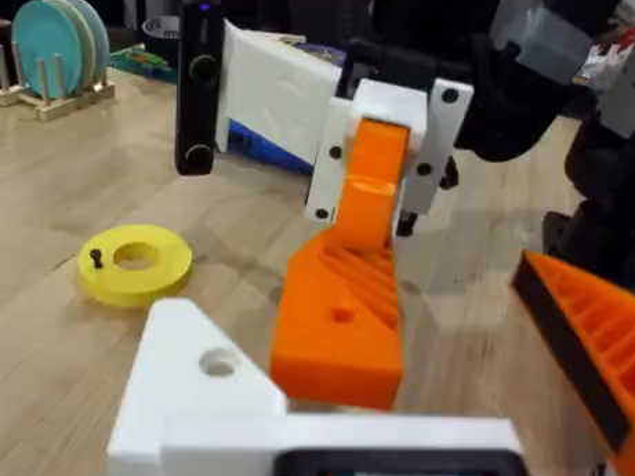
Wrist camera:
(1) what is distance of point column 47, row 166 to the camera
A: 32 cm
B: 20 cm
C: 12 cm
D: 52 cm
Solution: D
(2) Depth estimate for point column 250, row 206, please.
A: 34 cm
B: 78 cm
C: 117 cm
D: 51 cm
Solution: D
(3) Of point column 55, row 414 and point column 554, row 380, is the latter farther from the camera?
A: No
B: Yes
Solution: B
